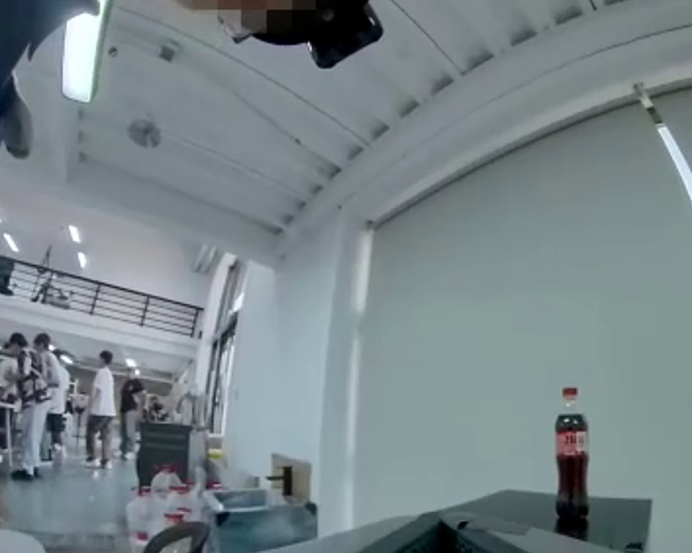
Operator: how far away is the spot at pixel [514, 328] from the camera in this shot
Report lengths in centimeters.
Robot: 95.7cm
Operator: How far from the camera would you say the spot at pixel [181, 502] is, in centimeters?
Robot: 152.9cm
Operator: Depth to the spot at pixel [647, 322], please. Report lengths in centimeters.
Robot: 57.7cm
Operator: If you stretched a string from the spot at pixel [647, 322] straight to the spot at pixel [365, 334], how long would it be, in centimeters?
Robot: 140.4cm
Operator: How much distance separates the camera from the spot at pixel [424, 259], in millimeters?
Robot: 1536mm
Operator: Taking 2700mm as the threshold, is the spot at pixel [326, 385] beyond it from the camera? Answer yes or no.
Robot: no
